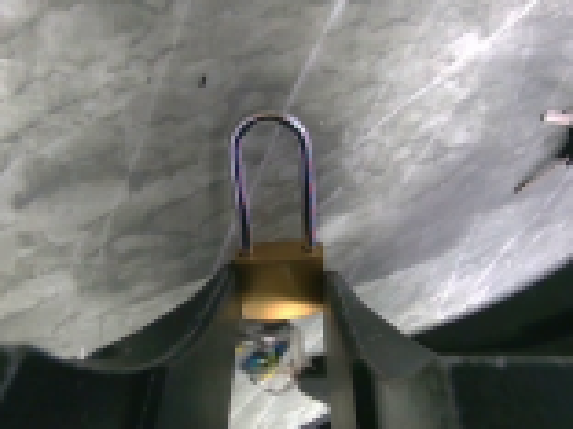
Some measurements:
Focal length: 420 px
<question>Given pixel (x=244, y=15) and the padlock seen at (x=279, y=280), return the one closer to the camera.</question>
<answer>Pixel (x=244, y=15)</answer>
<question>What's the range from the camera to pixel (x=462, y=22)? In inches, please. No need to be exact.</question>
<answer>6 inches</answer>
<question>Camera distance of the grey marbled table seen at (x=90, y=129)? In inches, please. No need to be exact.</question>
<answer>4 inches</answer>
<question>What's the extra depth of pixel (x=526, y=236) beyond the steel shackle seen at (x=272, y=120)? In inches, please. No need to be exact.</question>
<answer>7 inches</answer>
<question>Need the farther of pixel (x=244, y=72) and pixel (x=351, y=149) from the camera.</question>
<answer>Pixel (x=351, y=149)</answer>
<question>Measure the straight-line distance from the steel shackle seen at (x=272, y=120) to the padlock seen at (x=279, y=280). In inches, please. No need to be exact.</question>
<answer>2 inches</answer>
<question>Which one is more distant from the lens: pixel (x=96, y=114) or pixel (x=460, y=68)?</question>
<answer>Pixel (x=460, y=68)</answer>
